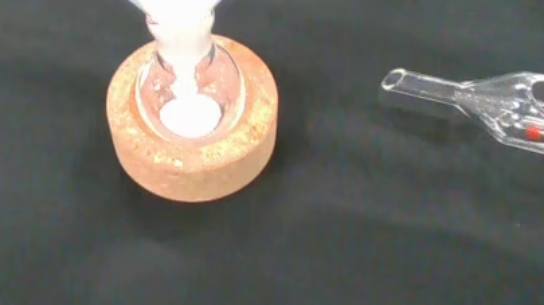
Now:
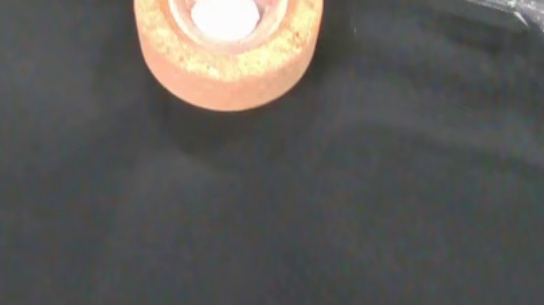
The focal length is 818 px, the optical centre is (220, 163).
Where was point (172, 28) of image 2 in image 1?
[140, 127]
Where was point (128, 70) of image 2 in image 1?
[102, 168]
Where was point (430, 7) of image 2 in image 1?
[379, 104]
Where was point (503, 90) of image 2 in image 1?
[449, 175]
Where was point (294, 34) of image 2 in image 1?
[252, 128]
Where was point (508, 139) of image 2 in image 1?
[457, 218]
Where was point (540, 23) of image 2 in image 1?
[480, 114]
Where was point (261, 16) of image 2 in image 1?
[222, 114]
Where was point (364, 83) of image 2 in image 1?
[321, 173]
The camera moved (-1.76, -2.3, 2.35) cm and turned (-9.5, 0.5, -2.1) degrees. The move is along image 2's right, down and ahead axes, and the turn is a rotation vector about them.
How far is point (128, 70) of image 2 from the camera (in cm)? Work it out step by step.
In image 1: (102, 168)
Lens distortion: small
Without the rotation = (102, 168) rotated by (9.5, -0.5, 2.1) degrees = (95, 27)
Shift in y = 27 − 70 = -43 px
Pixels from centre = 27 − 163 = -136 px
Depth = (focal length × move down − pixels from centre × move ahead) / shift = (818 × (-2.3) − (-136) × 2.35) / (-43) = (-1881.4 − (-319.6)) / (-43) = -1561.8 / (-43) = 36.3 cm
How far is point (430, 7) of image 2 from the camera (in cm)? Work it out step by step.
In image 1: (379, 104)
Lens distortion: small
Without the rotation = (379, 104) rotated by (9.5, -0.5, 2.1) degrees = (380, -29)
Shift in x = 380 − 430 = -50 px
Pixels from centre = 380 − 220 = 160 px
Depth = (focal length × move right − pixels from centre × move ahead) / shift = (818 × (-1.76) − 160 × 2.35) / (-50) = (-1439.68 − 376) / (-50) = -1815.68 / (-50) = 36.3 cm
